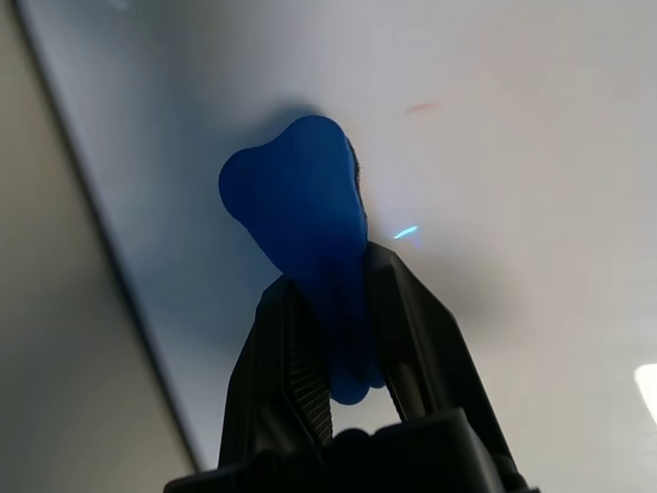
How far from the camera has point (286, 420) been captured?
3.67 inches

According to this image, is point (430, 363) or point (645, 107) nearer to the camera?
point (430, 363)

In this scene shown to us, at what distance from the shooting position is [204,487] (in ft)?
0.239

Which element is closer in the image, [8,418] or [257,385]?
[257,385]

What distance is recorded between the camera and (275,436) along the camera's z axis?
9.0 centimetres

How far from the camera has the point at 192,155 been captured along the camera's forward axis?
159 mm

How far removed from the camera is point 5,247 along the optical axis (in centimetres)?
16.1

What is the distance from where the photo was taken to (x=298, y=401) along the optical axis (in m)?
0.093

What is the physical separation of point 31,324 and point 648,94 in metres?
0.208

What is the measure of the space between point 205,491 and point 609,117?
13.2 cm

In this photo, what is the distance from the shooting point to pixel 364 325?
0.393 feet

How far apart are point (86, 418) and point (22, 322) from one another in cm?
4.4

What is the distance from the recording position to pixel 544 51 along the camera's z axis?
0.406 ft

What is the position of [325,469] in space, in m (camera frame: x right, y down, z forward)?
(0.000, 0.032, 0.068)

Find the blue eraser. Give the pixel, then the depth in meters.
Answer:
(293, 197), 0.118 meters

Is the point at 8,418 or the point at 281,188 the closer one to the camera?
the point at 281,188

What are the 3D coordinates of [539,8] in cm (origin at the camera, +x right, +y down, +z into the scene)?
(5.5, -6.2, 12.0)

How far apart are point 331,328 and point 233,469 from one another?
0.171ft
